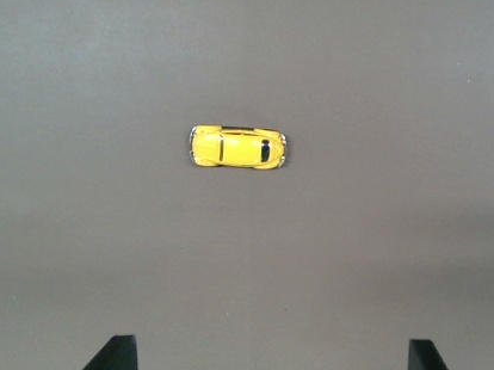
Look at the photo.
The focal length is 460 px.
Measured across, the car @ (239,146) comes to 4 centimeters.
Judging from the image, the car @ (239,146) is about 11 centimeters long.
